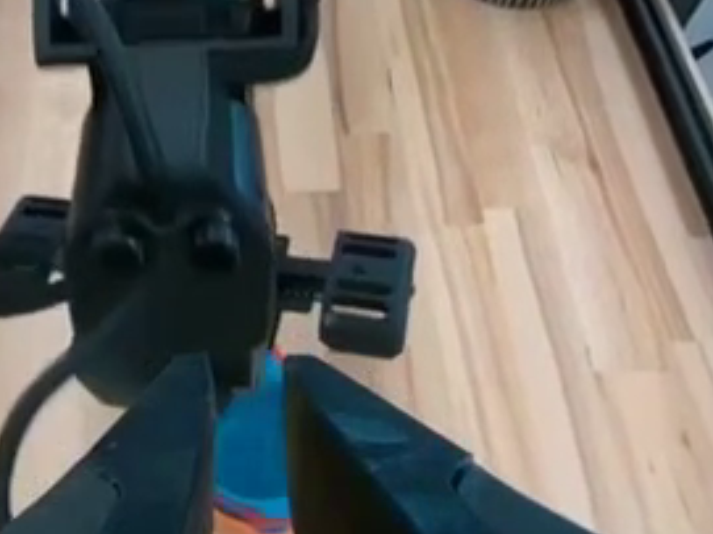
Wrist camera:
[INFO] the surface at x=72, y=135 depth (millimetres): 609
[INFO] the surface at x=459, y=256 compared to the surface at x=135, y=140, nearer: surface at x=135, y=140
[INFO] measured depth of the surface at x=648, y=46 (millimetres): 730
